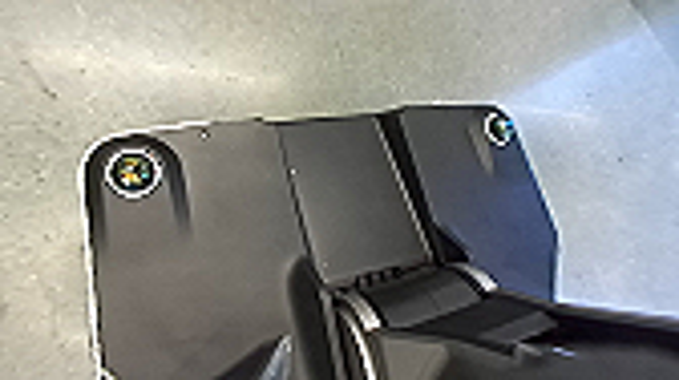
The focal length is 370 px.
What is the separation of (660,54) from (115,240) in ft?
6.20

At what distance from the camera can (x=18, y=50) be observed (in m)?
0.67

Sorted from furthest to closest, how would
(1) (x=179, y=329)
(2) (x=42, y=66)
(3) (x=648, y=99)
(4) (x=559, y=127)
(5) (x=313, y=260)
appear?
(3) (x=648, y=99)
(4) (x=559, y=127)
(2) (x=42, y=66)
(5) (x=313, y=260)
(1) (x=179, y=329)

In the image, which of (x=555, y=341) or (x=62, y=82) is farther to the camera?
(x=62, y=82)

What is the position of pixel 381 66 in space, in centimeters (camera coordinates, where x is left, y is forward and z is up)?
(-10.7, 92.6, 31.1)

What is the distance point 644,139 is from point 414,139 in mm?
1191

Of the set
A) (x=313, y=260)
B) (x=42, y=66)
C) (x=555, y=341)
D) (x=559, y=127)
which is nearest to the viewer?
(x=555, y=341)

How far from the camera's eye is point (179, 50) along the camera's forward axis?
0.77 m

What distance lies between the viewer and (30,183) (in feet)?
2.09

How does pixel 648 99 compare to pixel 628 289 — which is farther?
pixel 648 99

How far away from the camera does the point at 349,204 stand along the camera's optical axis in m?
0.53

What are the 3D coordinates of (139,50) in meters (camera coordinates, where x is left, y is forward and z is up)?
(0.407, 0.744, 0.283)

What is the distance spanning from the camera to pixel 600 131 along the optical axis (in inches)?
46.97

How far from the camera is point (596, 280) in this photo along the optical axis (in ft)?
3.60

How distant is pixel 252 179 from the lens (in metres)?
0.46

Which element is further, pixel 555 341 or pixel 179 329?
pixel 179 329

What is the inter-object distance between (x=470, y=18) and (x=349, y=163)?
2.544 ft

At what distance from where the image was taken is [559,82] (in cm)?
116.0

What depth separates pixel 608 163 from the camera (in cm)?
118.6

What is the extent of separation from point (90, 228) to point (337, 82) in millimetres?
627

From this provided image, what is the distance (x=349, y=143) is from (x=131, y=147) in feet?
0.98

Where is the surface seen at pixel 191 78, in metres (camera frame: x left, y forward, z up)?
(0.309, 0.768, 0.233)

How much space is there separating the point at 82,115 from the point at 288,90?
0.40 metres
